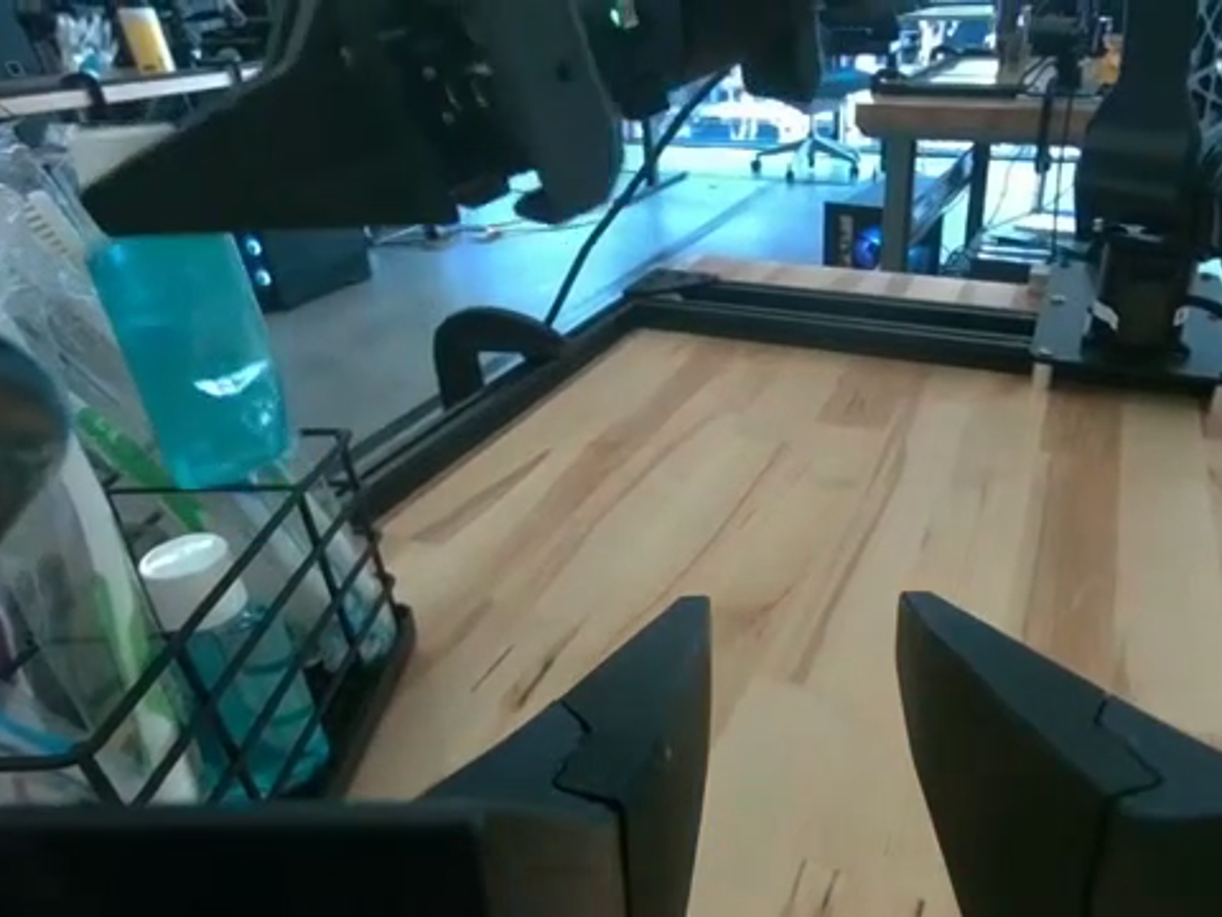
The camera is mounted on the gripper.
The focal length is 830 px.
Query: What is the longest measurement of the blue bottle at (x=174, y=281) in cm? Don't use digits.
Result: Seven centimetres
